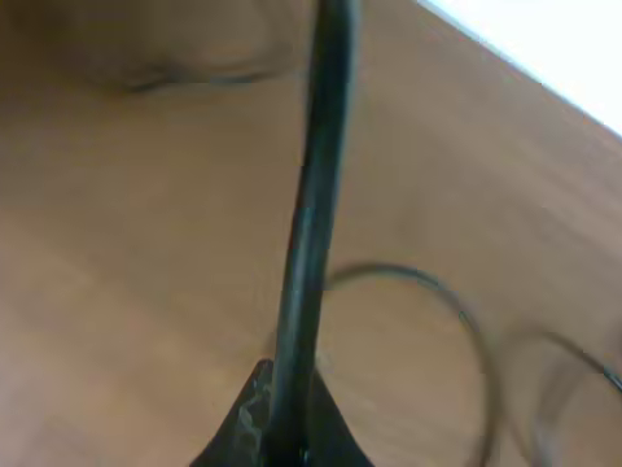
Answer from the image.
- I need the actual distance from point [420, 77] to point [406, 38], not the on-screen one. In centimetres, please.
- About 4.7 cm.
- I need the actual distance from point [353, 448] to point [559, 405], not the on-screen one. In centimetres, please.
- About 36.1 cm.
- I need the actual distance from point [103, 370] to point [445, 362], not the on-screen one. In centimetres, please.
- About 24.7 cm.
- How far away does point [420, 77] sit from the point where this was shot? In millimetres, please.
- About 415 mm.
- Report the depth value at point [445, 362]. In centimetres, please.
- About 32.9 cm.
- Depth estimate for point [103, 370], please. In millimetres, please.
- About 264 mm.
